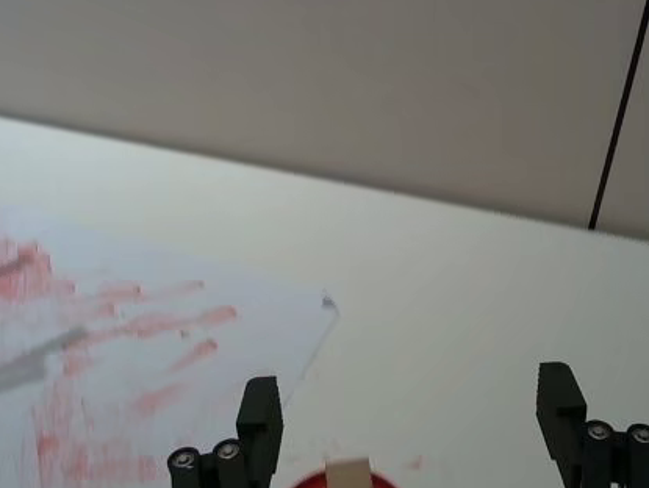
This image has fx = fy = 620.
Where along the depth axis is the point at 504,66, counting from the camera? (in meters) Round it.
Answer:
0.42 m
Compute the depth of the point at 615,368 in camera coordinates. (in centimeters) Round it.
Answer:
34 cm
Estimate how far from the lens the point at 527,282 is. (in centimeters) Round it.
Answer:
40 cm
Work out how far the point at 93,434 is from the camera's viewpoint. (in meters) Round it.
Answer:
0.33 m
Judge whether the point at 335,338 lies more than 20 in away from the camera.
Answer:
no
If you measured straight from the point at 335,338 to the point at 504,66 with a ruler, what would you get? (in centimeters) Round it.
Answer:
22 cm
